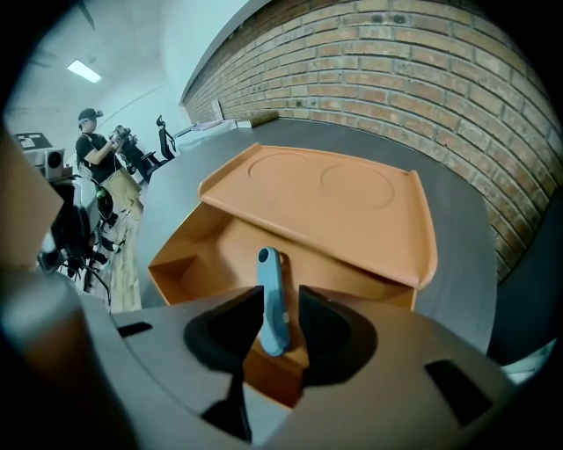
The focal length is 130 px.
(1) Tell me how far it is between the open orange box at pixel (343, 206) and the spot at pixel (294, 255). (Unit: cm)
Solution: 7.9 cm.
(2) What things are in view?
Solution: Orange box with lid, blue object, gripper, table, brick wall, person, ceiling light.
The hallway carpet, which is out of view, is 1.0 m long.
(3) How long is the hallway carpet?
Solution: 1.0 m
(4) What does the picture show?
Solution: A gripper reaches toward a blue object in an open orange box on a dark table, with a brick wall behind and a person in the background.
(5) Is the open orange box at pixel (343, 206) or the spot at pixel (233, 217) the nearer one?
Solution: The open orange box at pixel (343, 206).
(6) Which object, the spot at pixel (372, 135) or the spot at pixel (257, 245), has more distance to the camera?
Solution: The spot at pixel (372, 135).
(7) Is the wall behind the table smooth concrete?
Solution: No, it's brick.
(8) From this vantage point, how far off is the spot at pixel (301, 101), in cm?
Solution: 51.5 cm.
